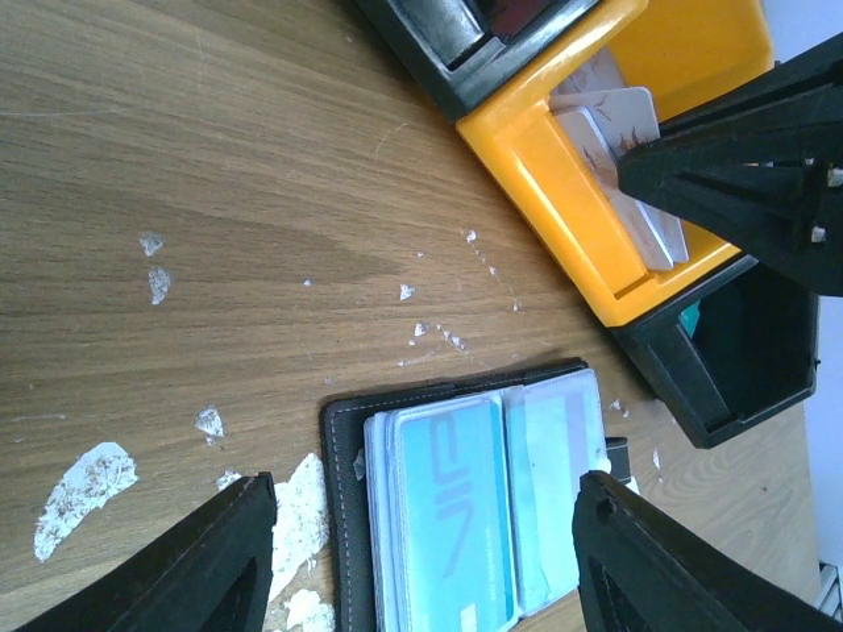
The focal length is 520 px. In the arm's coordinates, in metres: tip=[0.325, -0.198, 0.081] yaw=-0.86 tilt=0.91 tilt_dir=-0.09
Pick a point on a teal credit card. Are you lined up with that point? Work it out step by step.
Teal credit card: at (455, 499)
Going straight down, the gripper lands at: (255, 468)
Gap right in the picture: about 0.070 m
Gap up in the picture: about -0.017 m
Picture right, in the arm's axes = (cos(yaw), sin(yaw)) = (cos(-0.86), sin(-0.86)) = (0.652, -0.758)
Picture up, in the arm's axes = (-sin(yaw), cos(yaw)) = (0.758, 0.652)
Move = gap right * picture right + gap up * picture up = 0.070 * (0.652, -0.758) + (-0.017) * (0.758, 0.652) = (0.033, -0.064) m
Goal = tip + move = (0.325, -0.198) + (0.033, -0.064) = (0.358, -0.262) m
Distance to move = sqrt(0.033^2 + (-0.064)^2) = 0.072 m
Lined up (within 0.02 m)? 0.072 >= 0.02, so no
